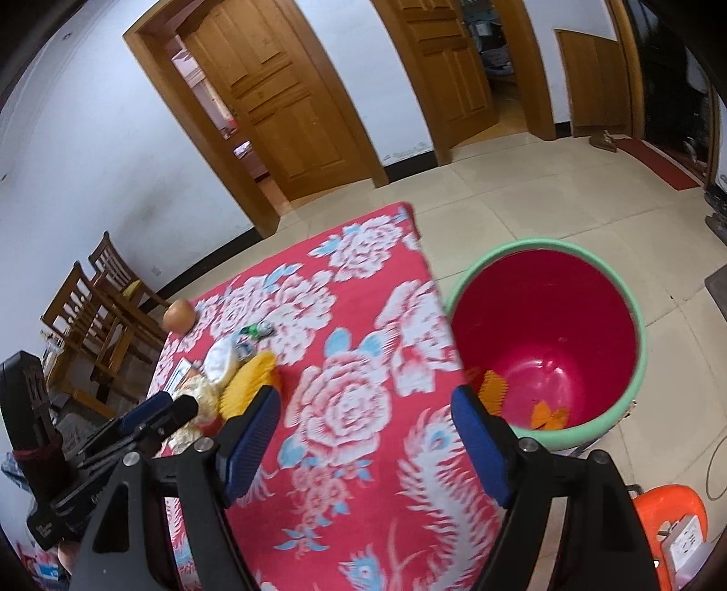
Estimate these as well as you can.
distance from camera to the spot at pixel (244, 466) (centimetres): 7.6
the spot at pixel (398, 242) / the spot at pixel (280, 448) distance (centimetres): 29.5
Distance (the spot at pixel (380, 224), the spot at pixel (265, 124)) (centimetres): 188.0
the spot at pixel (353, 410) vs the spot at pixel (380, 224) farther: spot at pixel (380, 224)
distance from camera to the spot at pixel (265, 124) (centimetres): 159.6
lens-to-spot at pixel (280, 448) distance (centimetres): 25.0
